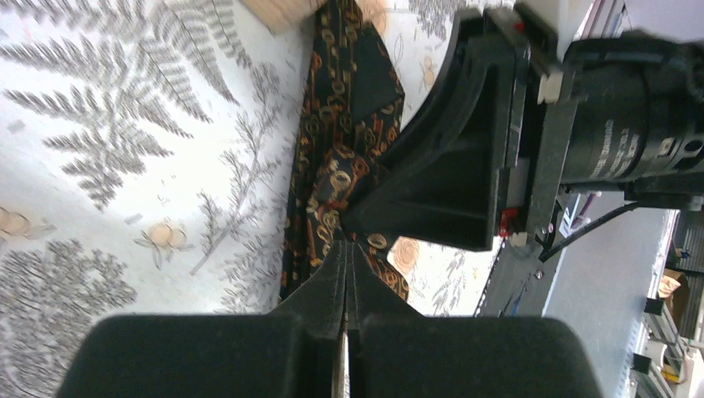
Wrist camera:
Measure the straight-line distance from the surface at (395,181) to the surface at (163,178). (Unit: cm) Around 11.3cm, point to point.
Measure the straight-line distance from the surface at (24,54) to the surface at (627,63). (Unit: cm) Around 24.1cm, point to point.
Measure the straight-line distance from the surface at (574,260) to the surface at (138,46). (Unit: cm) Around 51.3cm, point to point.
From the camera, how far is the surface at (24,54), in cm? The surface at (24,54) sits about 14.0cm away.
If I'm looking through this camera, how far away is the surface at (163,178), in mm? Its depth is about 172mm.
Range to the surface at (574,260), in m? Roughly 0.463m.
